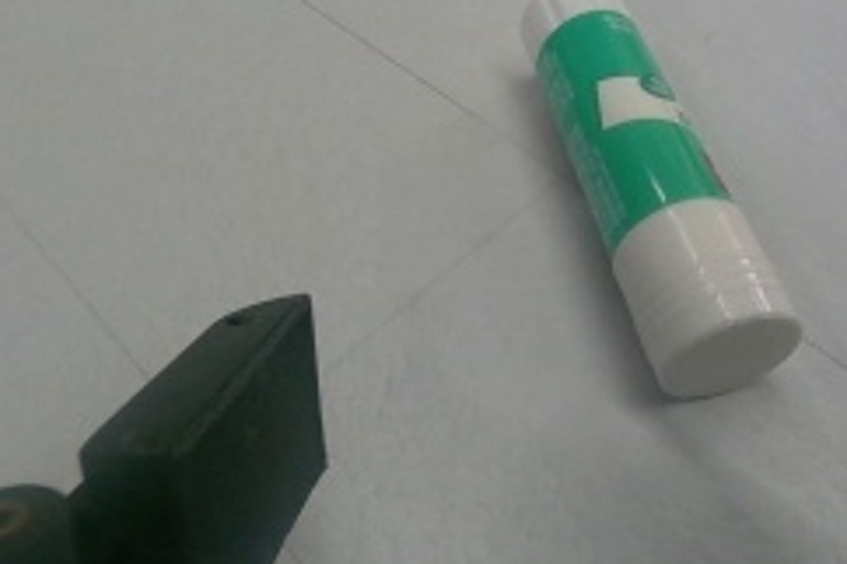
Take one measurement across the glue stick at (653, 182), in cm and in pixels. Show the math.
True span ≈ 2.3 cm
Endpoints: (593, 209), (708, 158)
Span in pixels = √((708 - 593)² + (209 - 158)²) = 126 px
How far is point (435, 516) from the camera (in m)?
0.13
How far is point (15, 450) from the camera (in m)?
0.14
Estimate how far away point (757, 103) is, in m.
0.18
